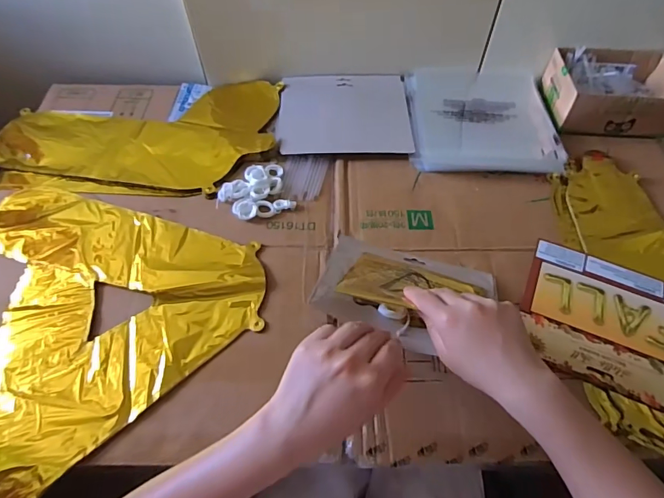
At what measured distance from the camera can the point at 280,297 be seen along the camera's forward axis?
522mm

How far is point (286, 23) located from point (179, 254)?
38.7 centimetres

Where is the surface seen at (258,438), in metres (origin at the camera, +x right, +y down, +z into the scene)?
(-0.054, 0.140, 0.327)

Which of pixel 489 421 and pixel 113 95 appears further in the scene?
pixel 113 95

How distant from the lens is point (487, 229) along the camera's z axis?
0.580 metres

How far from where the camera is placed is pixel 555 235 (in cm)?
57.1

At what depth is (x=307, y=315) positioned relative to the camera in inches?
20.18

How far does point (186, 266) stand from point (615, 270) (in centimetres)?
53.8

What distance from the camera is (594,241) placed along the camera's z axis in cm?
57.4

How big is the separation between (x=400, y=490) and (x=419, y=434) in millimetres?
128

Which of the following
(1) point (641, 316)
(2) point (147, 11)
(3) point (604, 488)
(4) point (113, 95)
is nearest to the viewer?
(3) point (604, 488)

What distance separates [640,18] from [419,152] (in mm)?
443

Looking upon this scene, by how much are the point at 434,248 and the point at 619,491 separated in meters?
0.316

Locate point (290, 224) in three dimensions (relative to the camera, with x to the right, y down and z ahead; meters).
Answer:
(-0.055, -0.032, 0.588)

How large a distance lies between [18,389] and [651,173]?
0.857 m

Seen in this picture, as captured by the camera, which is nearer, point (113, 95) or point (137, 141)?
point (137, 141)

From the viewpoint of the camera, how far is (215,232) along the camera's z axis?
0.577 m

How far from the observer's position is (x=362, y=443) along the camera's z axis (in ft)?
1.462

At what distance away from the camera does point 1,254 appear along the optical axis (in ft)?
1.847

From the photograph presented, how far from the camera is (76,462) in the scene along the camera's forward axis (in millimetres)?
425

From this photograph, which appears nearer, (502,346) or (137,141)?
(502,346)

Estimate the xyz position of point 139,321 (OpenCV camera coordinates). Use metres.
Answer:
(-0.217, 0.082, 0.506)

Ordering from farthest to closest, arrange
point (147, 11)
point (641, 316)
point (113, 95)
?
point (147, 11) → point (113, 95) → point (641, 316)
